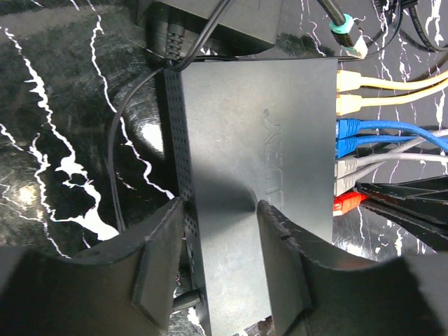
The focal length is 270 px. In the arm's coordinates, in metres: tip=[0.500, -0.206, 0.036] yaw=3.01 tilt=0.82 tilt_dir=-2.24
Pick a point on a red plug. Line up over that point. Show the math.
Red plug: pixel (346, 202)
Spot straight below the gripper: (221, 205)
Gap right in the picture ≈ 0.111 m
Gap up in the picture ≈ -0.015 m
Picture right, in the arm's axes = (cos(yaw), sin(yaw)) = (cos(3.01), sin(3.01)) = (-0.991, 0.131)
Picture up, in the arm's axes = (-sin(yaw), cos(yaw)) = (-0.131, -0.991)
Move = gap right × picture right + gap up × picture up = 0.111 × (-0.991, 0.131) + (-0.015) × (-0.131, -0.991) = (-0.108, 0.029) m
New position = tip + move = (0.500, -0.206) + (-0.108, 0.029) = (0.392, -0.177) m
Distance to move = √((-0.108)² + 0.029²) = 0.112 m
Already lined up (within 0.02 m)? 0.112 ≥ 0.02, so no
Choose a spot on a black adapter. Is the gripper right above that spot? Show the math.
Black adapter: pixel (246, 31)
Spot straight below the gripper: (221, 205)
Gap right in the picture ≈ 0.000 m
Gap up in the picture ≈ 0.084 m
Picture right, in the arm's axes = (cos(yaw), sin(yaw)) = (cos(3.01), sin(3.01)) = (-0.991, 0.131)
Picture up, in the arm's axes = (-sin(yaw), cos(yaw)) = (-0.131, -0.991)
Move = gap right × picture right + gap up × picture up = 0.000 × (-0.991, 0.131) + 0.084 × (-0.131, -0.991) = (-0.011, -0.083) m
New position = tip + move = (0.500, -0.206) + (-0.011, -0.083) = (0.489, -0.289) m
Distance to move = √((-0.011)² + (-0.083)²) = 0.084 m
Lined up (within 0.02 m)? 0.084 ≥ 0.02, so no
